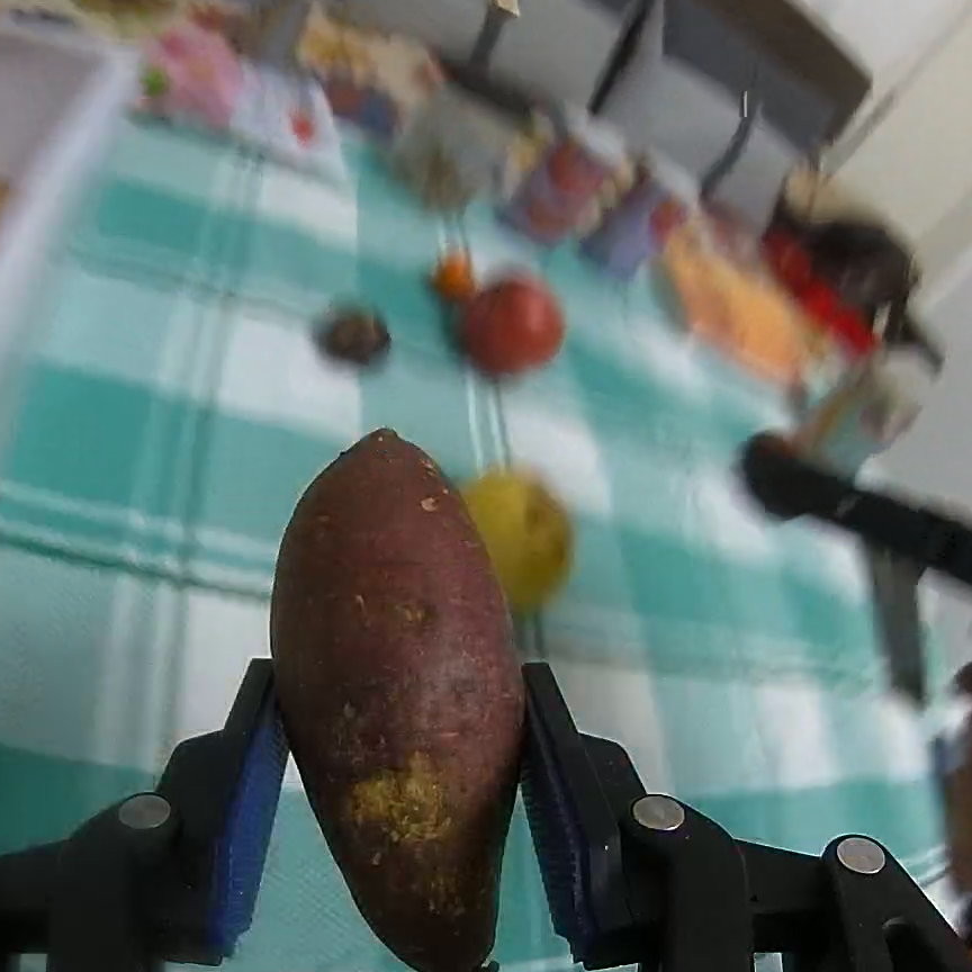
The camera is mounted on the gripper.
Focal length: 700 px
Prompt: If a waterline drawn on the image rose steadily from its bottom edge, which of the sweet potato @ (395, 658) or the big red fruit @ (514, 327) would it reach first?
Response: the sweet potato

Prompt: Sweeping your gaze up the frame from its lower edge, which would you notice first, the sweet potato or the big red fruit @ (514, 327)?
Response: the sweet potato

